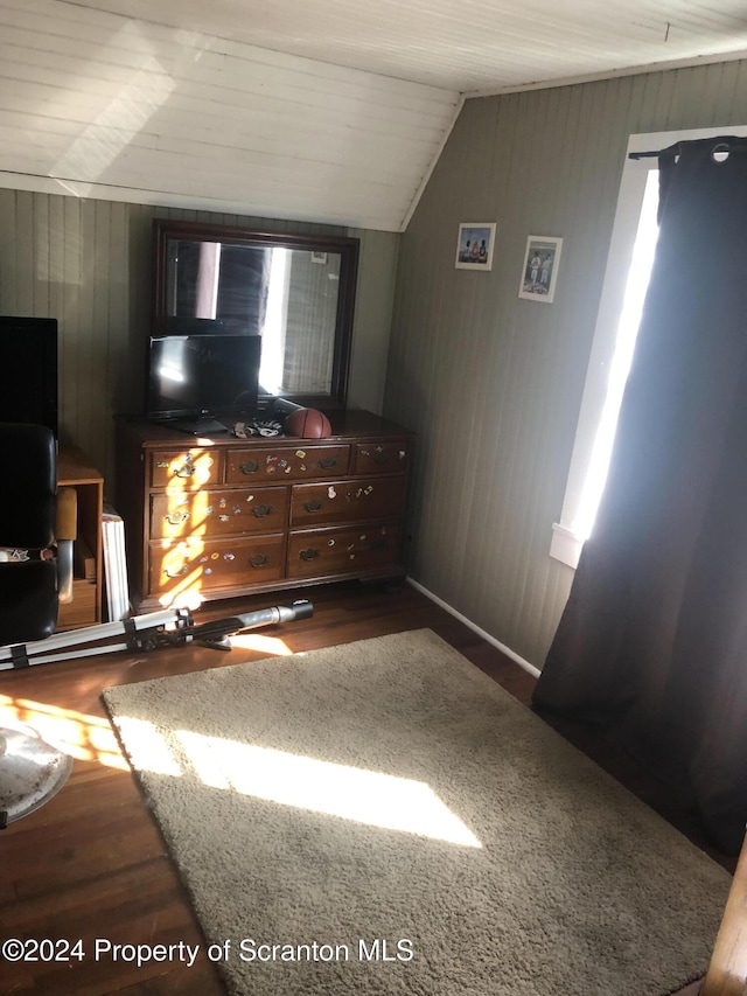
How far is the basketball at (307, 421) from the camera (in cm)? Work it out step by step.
Edges: (283, 424), (330, 424)
Real size: about 20.2 cm
Size in pixels = 330 - 283 = 47 px
Focal length: about 820 px
Depth = focal length * real size / size in pixels = 820 * 20.2 / 47 = 352.4 cm
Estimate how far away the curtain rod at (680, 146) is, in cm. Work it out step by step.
Edges: (628, 152), (746, 147)
Real size: about 34.2 cm
Size in pixels = sqrt((746 - 628)^2 + (152 - 147)^2) = 118 px
Depth = focal length * real size / size in pixels = 820 * 34.2 / 118 = 237.7 cm
